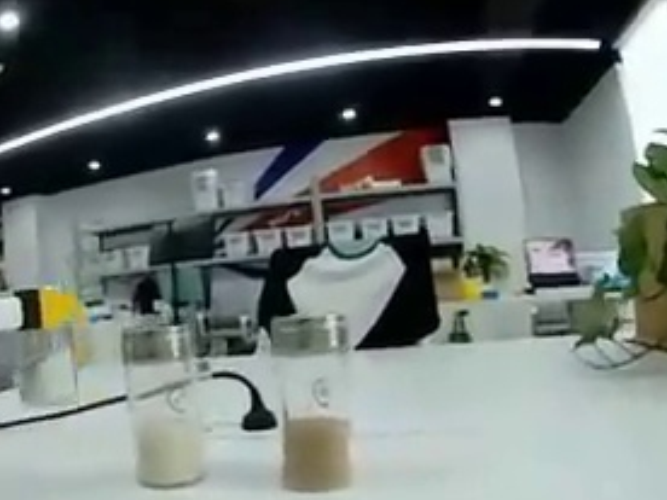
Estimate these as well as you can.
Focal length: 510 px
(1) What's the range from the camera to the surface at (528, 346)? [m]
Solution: 0.97
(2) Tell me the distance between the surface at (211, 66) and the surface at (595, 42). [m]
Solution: 3.21
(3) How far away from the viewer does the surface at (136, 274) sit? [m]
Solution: 5.15
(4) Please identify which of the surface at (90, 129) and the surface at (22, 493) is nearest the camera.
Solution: surface at (22, 493)
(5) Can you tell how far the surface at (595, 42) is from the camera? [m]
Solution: 3.45
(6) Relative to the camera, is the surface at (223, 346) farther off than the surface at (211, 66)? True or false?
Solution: True
